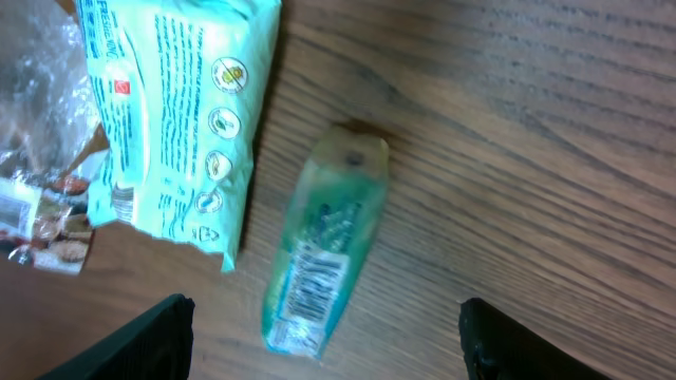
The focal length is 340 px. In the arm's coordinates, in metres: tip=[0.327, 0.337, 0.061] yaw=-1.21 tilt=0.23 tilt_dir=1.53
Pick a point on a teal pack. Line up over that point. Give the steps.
Teal pack: at (334, 211)
Going straight down, the gripper lands at: (345, 280)
Error right in the image ≈ -0.004 m
Error up in the image ≈ 0.024 m
Image right, in the arm's axes = (cos(yaw), sin(yaw)) = (cos(-1.21), sin(-1.21)) = (0.353, -0.936)
Image up, in the arm's axes = (-sin(yaw), cos(yaw)) = (0.936, 0.353)
Move = error right * image right + error up * image up = -0.004 * (0.353, -0.936) + 0.024 * (0.936, 0.353) = (0.021, 0.012) m
Goal = tip + move = (0.327, 0.337) + (0.021, 0.012) = (0.348, 0.349) m
Length of the move = sqrt(0.021^2 + 0.012^2) = 0.024 m
Lined up to begin with (within 0.02 m)? 0.024 >= 0.02, so no
